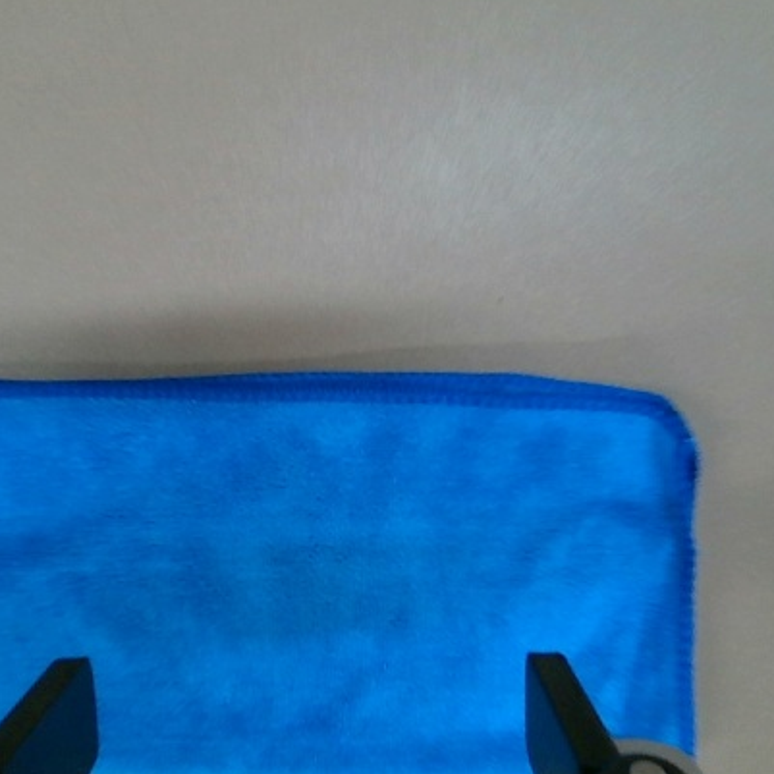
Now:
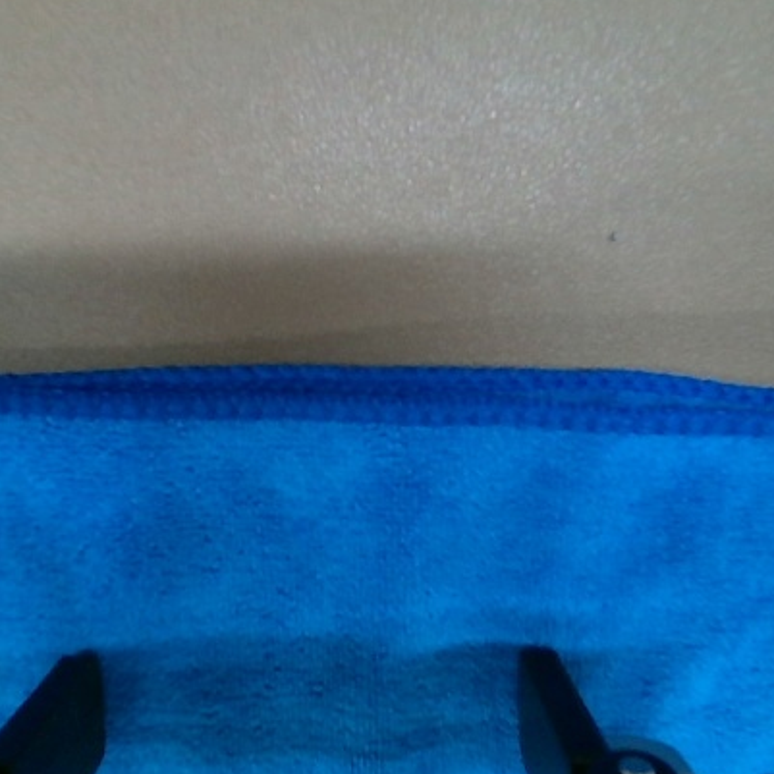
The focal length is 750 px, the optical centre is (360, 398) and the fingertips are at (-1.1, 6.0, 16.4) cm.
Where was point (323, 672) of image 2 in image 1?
[342, 547]
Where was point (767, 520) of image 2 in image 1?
[591, 457]
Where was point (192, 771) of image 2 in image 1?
[267, 606]
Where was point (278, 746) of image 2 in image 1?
[316, 592]
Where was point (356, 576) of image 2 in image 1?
[361, 489]
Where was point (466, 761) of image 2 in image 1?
[426, 603]
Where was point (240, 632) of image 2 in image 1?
[295, 523]
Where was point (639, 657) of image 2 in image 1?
[522, 536]
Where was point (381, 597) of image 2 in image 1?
[374, 501]
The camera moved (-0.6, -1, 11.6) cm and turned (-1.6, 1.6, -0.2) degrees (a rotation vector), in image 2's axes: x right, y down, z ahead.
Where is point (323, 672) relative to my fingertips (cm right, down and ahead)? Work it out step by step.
Same point in image 1: (342, 547)
Lens distortion: small
With the camera's turn undone = (342, 547) rotated by (1.6, -1.6, 0.2) degrees = (321, 525)
Parallax in y = 525 - 672 = -147 px
Pixels from centre = 525 - 398 = 127 px
Depth = (focal length × move down - pixels from centre × move ahead) / parallax = (750 × (-1) - 127 × 11.6) / (-147) = (-750 - 1473.2) / (-147) = -2223.2 / (-147) = 15.1 cm
Right of the camera = (x - centre x) × depth / focal length = (323 - 360) × 15.1 / 750 = -0.7 cm
Down from the camera = (y - centre y) × depth / focal length = (672 - 398) × 15.1 / 750 = 5.5 cm
From the fingertips = (right, down, depth) - fingertips = (-0.7, 5.5, 15.1) - (-1.1, 6.0, 16.4) = (0.4, -0.5, -1.3) cm
Between the fingers? yes
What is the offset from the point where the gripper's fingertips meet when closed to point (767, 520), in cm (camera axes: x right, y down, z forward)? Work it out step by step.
Same point in image 1: (591, 457)
Lens distortion: small
With the camera's turn undone = (591, 457) rotated by (1.6, -1.6, 0.2) degrees = (568, 436)
Parallax in x = 568 - 767 = -199 px
Pixels from centre = 568 - 360 = 208 px
Depth = (focal length × move right - pixels from centre × move ahead) / parallax = (750 × (-0.6) - 208 × 11.6) / (-199) = (-450 - 2412.8) / (-199) = -2862.8 / (-199) = 14.4 cm
Right of the camera = (x - centre x) × depth / focal length = (767 - 360) × 14.4 / 750 = 7.8 cm
Down from the camera = (y - centre y) × depth / focal length = (520 - 398) × 14.4 / 750 = 2.3 cm
From the fingertips = (right, down, depth) - fingertips = (7.8, 2.3, 14.4) - (-1.1, 6.0, 16.4) = (8.9, -3.7, -2.0) cm
Between the fingers? no
